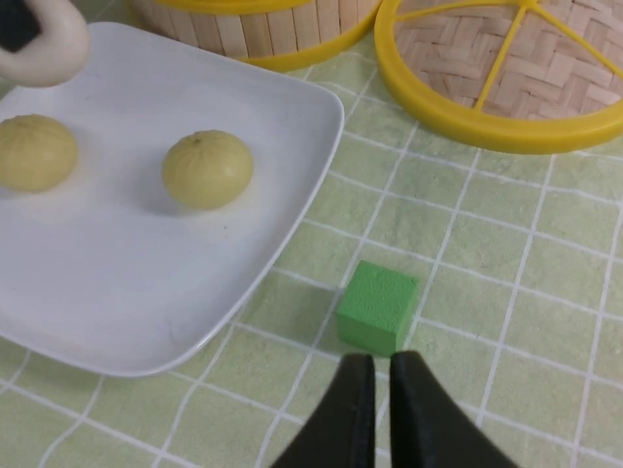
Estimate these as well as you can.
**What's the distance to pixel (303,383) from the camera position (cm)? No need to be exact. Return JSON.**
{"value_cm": 32}

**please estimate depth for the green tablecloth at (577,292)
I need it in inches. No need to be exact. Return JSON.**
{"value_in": 13}

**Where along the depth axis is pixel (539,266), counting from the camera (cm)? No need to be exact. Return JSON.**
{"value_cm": 35}

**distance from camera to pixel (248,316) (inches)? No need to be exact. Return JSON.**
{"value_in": 14}

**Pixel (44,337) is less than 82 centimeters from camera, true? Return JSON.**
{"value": true}

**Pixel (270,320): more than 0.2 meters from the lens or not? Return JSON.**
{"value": true}

